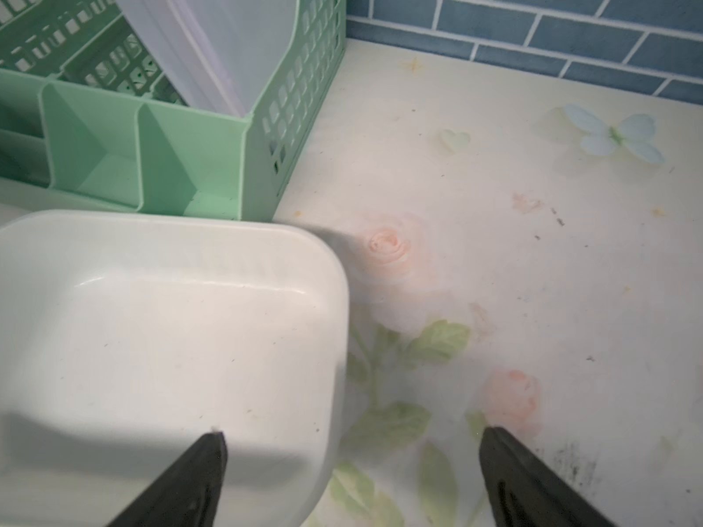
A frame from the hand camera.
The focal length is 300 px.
the storage box near [192, 256] distance from viewpoint	229 millimetres
camera range to the spot at [251, 164]	222 millimetres
measured distance the spot at [492, 267] to the storage box near [192, 256]	255 millimetres
the spot at [492, 267] camera distance	271 millimetres
camera proximity the spot at [367, 81] vs the spot at [200, 48]	The spot at [200, 48]
est. distance the spot at [200, 48] to the spot at [367, 81]	227 millimetres
nearest pick (the spot at [427, 48], the spot at [373, 371])	The spot at [373, 371]
the spot at [292, 239] camera depth	204 millimetres
